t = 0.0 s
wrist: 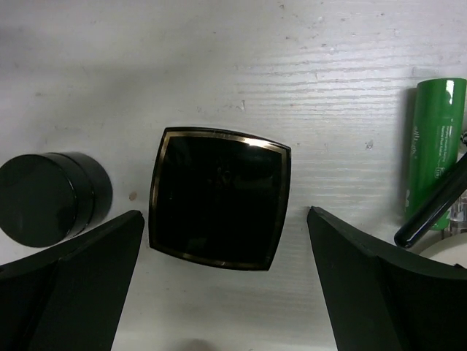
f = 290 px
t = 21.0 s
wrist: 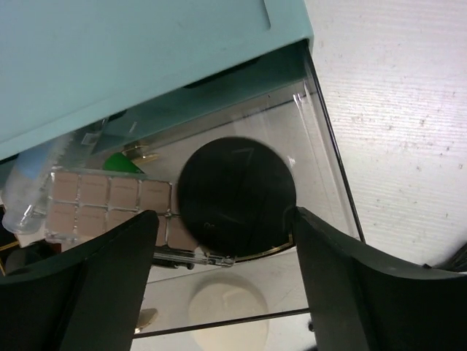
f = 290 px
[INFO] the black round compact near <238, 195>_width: 6.7 centimetres
